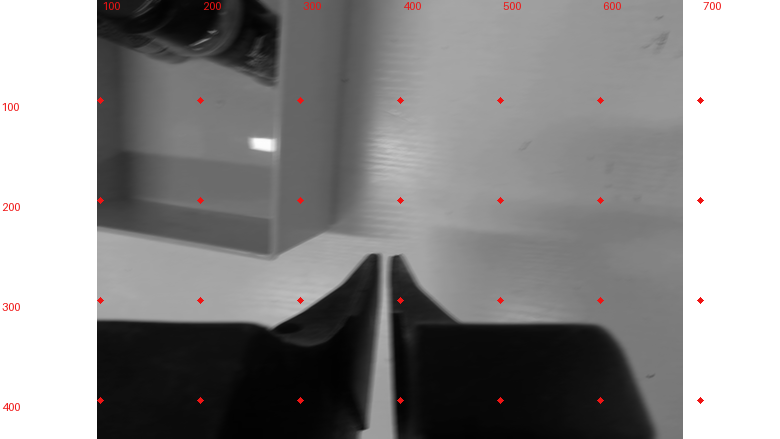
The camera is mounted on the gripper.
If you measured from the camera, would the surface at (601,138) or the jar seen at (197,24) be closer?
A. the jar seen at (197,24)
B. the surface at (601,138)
A. the jar seen at (197,24)
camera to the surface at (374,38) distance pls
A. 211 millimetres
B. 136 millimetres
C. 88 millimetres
A. 211 millimetres
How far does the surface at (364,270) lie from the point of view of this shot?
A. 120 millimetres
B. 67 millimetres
A. 120 millimetres
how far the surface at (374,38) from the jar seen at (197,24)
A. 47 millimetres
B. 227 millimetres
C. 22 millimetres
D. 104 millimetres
D. 104 millimetres
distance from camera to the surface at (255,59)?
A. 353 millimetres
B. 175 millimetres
B. 175 millimetres
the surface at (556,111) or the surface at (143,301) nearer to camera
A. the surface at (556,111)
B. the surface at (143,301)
A. the surface at (556,111)
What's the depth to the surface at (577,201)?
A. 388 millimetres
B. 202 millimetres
B. 202 millimetres
